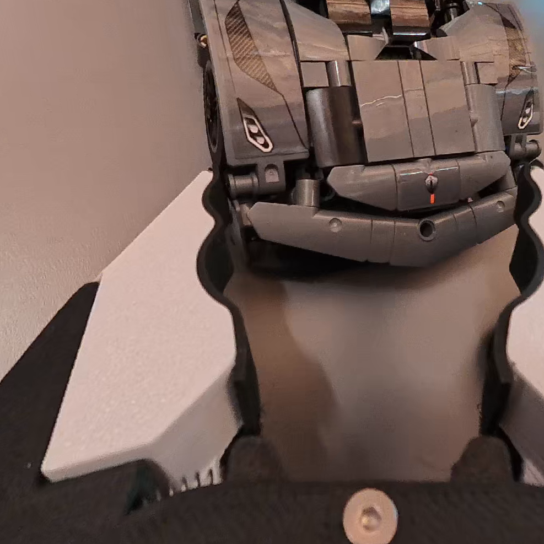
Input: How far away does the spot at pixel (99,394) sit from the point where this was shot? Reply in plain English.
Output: The spot at pixel (99,394) lies at roughly 0.077 m from the camera.
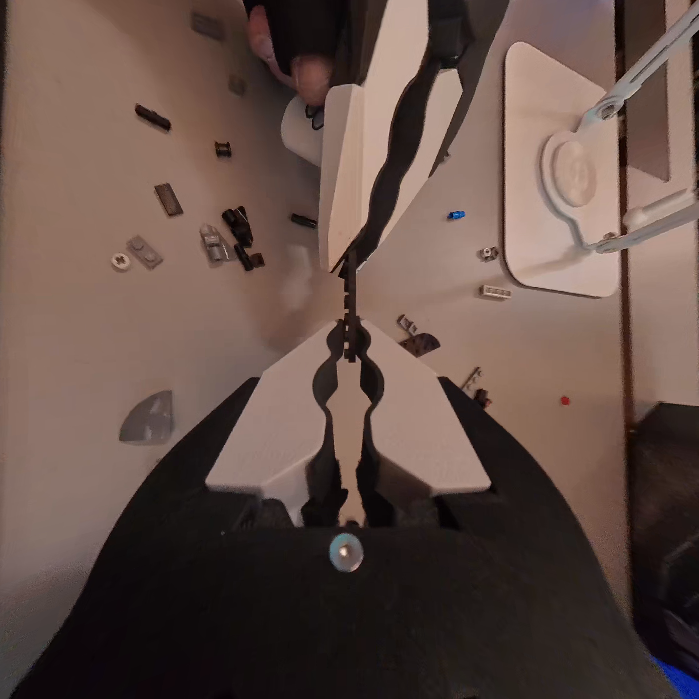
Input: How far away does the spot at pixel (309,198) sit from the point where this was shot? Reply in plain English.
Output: The spot at pixel (309,198) lies at roughly 0.196 m from the camera.
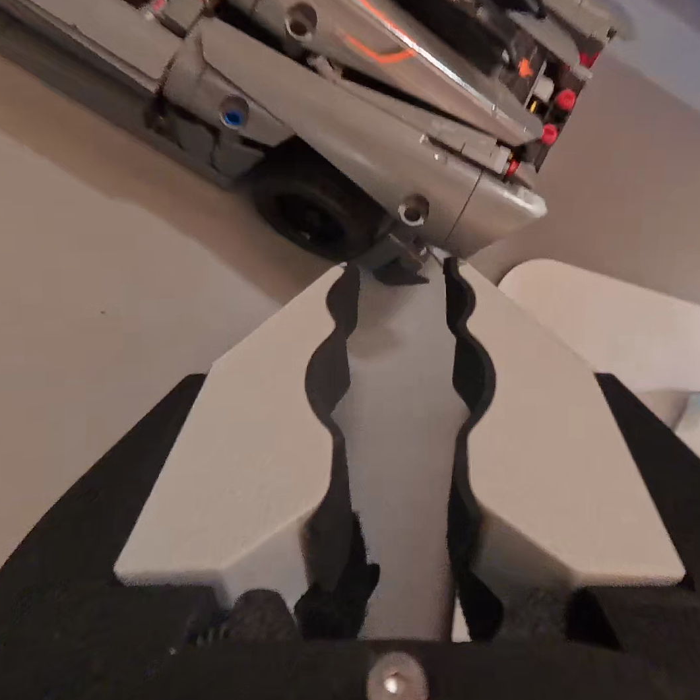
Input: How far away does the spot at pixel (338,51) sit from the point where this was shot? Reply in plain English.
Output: The spot at pixel (338,51) lies at roughly 0.144 m from the camera.
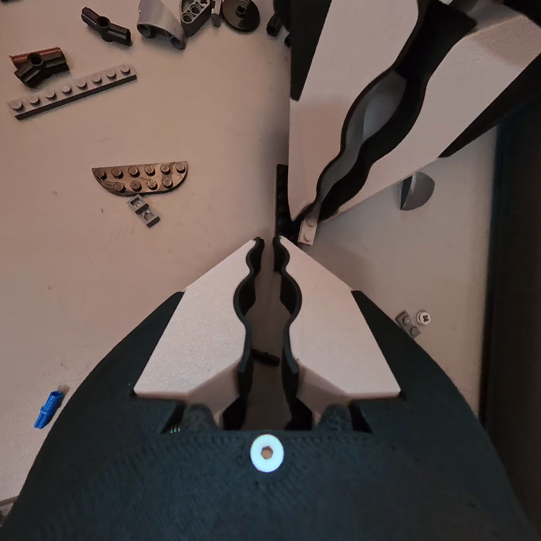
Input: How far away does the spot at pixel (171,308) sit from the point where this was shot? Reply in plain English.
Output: The spot at pixel (171,308) lies at roughly 0.088 m from the camera.
